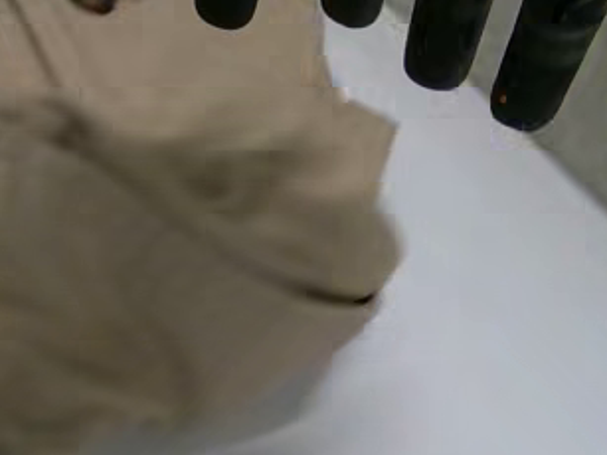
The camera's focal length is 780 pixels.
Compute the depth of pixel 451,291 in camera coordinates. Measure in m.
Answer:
About 0.427 meters.
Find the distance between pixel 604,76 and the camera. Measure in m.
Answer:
About 0.694 meters.
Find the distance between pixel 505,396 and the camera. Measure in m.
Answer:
About 0.380 meters.
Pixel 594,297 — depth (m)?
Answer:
About 0.536 meters.
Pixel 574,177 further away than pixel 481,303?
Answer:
Yes.
